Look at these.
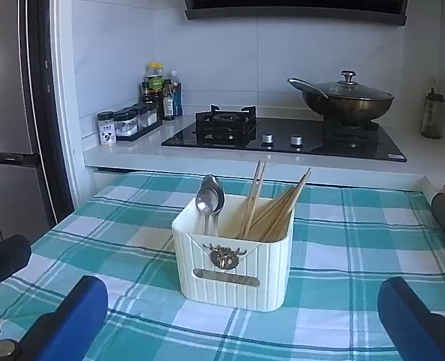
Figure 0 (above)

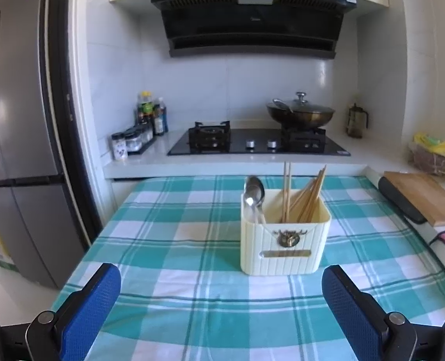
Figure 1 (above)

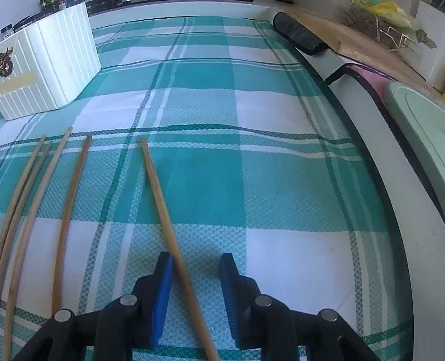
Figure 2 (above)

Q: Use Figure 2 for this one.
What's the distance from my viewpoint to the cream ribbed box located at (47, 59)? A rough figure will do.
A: 0.16 meters
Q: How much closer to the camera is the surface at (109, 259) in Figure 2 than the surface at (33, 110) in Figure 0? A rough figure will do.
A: 0.81 meters
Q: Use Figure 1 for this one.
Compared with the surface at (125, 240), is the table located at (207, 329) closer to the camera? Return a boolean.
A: true
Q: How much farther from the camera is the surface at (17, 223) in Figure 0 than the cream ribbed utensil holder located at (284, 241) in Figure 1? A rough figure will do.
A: 0.80 meters
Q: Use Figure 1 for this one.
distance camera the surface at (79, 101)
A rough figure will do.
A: 0.71 meters
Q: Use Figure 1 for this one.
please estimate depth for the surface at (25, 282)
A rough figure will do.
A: 1.21 meters
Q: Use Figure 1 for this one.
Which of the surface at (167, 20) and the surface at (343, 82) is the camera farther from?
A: the surface at (343, 82)
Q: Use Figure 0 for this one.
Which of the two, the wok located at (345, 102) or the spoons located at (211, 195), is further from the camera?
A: the wok
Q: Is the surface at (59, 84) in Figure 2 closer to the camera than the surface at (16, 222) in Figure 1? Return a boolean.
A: true
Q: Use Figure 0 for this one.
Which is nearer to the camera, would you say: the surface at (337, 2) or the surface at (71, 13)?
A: the surface at (71, 13)
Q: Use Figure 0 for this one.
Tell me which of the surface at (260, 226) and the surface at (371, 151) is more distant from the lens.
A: the surface at (371, 151)
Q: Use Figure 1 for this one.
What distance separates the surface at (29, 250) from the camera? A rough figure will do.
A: 1.06 meters
